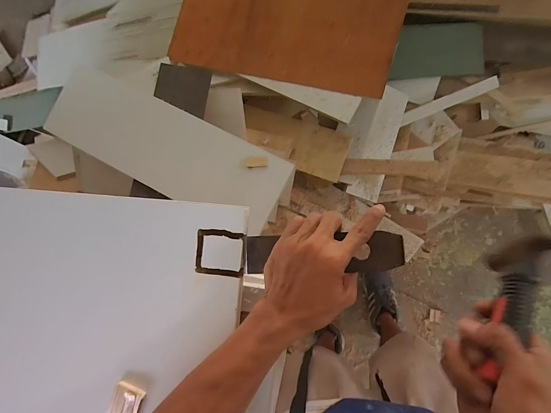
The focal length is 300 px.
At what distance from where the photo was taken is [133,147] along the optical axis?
65.8 centimetres

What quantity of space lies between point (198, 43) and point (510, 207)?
3.993 ft

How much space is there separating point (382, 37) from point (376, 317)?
908mm

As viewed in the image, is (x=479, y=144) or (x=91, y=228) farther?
(x=479, y=144)

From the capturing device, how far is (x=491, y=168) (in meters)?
1.039

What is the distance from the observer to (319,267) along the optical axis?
294 millimetres

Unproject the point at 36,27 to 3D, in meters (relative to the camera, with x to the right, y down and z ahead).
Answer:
(-1.004, -0.751, 1.253)

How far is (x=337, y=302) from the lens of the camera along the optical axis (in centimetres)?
30.2

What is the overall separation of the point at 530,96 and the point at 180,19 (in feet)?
3.777

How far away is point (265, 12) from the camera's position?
0.819 m

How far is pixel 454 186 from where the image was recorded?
40.79 inches

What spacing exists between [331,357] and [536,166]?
956 mm

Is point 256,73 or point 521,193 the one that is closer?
point 256,73

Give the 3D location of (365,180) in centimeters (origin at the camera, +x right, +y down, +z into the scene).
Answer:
(26.9, -7.9, 89.0)

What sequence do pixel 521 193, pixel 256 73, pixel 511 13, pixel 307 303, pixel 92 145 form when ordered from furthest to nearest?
pixel 521 193 > pixel 511 13 > pixel 256 73 > pixel 92 145 > pixel 307 303

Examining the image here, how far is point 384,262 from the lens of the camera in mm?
321

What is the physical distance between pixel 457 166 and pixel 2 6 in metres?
2.074

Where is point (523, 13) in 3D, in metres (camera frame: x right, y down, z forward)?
(0.749, -0.583, 0.901)

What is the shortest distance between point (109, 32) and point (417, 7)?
990mm

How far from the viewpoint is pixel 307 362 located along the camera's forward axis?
0.621 m

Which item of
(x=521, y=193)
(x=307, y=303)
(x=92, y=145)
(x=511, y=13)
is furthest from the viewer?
(x=521, y=193)

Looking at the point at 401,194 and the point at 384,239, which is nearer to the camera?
the point at 384,239

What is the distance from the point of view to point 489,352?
0.830 ft
